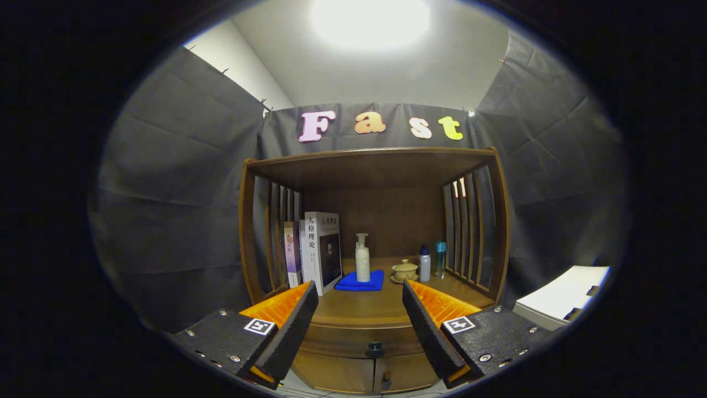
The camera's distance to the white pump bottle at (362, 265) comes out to 51 cm.
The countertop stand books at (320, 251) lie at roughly 44 cm from the camera.
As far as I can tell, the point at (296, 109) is 121 cm from the camera.
